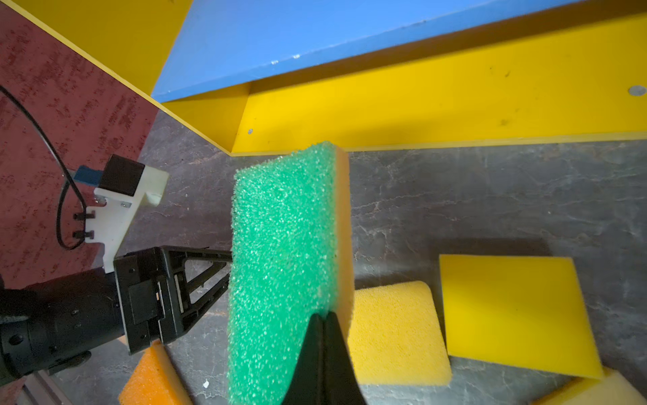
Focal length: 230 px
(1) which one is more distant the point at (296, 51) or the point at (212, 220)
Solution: The point at (212, 220)
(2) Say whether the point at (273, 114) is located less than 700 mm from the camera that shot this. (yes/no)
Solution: Yes
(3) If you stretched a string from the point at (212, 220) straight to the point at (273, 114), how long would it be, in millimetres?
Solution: 188 mm
